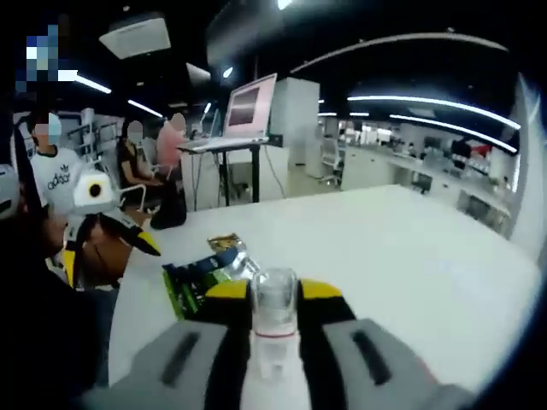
Question: Between the spot at (273, 149) and the spot at (390, 171), what's the distance in m? No need to be exact.
Answer: 1.8 m.

Question: Depth-wise, the spot at (187, 298) or the spot at (273, 149): which comes first?
Answer: The spot at (187, 298).

Question: what depth is the spot at (324, 122) at
Use m. No need to be exact.
Answer: 4.8 m.

Question: In terms of depth, which comes first from the camera: the spot at (171, 277) or the spot at (391, 255)?
Answer: The spot at (171, 277).

Question: Say which is nearer to the lens: the spot at (130, 155) or the spot at (390, 171).
Answer: The spot at (130, 155).

